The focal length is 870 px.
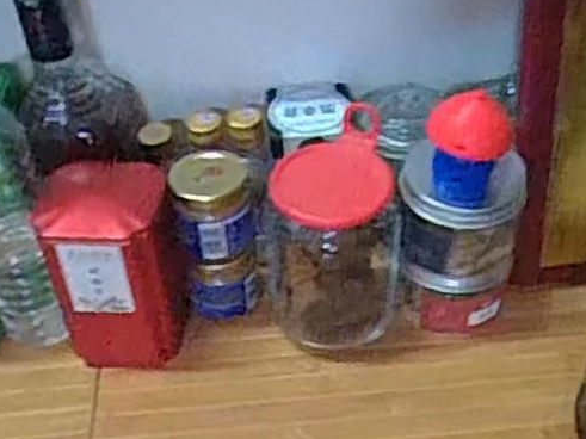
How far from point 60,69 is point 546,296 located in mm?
402

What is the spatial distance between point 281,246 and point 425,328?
5.05 inches

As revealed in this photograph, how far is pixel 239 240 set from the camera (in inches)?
24.60

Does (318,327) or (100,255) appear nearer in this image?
(100,255)

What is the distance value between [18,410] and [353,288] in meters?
0.26

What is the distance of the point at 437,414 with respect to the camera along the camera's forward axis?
24.05 inches

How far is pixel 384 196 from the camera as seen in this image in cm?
59.0

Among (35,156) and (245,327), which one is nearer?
(35,156)

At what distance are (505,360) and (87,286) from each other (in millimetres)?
305

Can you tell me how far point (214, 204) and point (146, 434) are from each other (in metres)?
0.17

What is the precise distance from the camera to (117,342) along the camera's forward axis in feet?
2.10

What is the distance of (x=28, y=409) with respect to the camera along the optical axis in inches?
24.89

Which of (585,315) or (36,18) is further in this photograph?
(585,315)

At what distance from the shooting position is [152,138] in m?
0.65

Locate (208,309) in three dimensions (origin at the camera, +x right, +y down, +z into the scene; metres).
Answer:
(-0.064, 0.069, 0.669)

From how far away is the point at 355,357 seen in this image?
650 millimetres

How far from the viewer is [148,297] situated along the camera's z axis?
61.8 centimetres

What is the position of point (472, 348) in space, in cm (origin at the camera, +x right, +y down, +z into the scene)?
(13.4, 9.7, 64.7)

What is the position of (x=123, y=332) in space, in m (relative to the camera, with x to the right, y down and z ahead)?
(-0.122, 0.081, 0.635)

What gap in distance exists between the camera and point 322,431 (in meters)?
0.61

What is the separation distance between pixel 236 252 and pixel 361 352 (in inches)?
4.73
